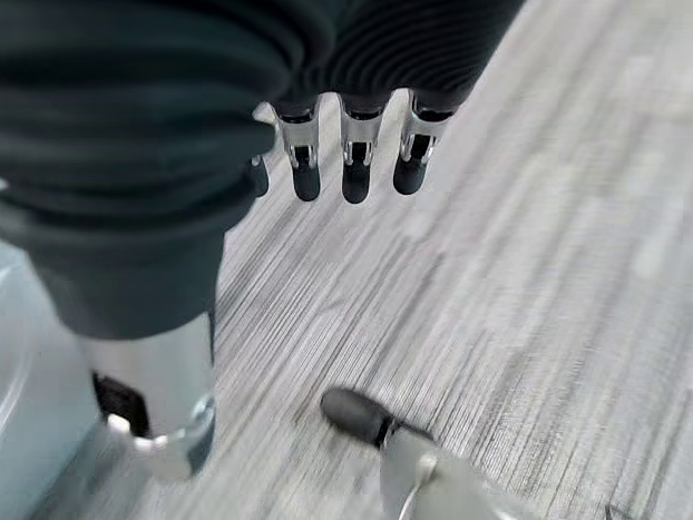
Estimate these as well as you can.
Can you tell if the surface at [256, 263] is closer to the camera than the surface at [446, 477]?
a) Yes b) No
Answer:
b)
Can you tell if the surface at [408, 72] is closer to the camera than the surface at [447, 183]?
a) Yes b) No
Answer:
a)
Depth of the surface at [527, 283] from the viewer?
a) 42 cm b) 60 cm c) 86 cm d) 30 cm
Answer:
b)
In this photo, does the surface at [331, 205] lie less than 90 cm from the point the shot was taken from?
a) Yes b) No
Answer:
a)
Depth estimate for the surface at [661, 264], please.
a) 125 cm b) 60 cm c) 87 cm d) 42 cm
Answer:
b)
Can you estimate how far the surface at [408, 72] is from the surface at [256, 263]?
a) 111 cm b) 212 cm c) 58 cm
Answer:
c)
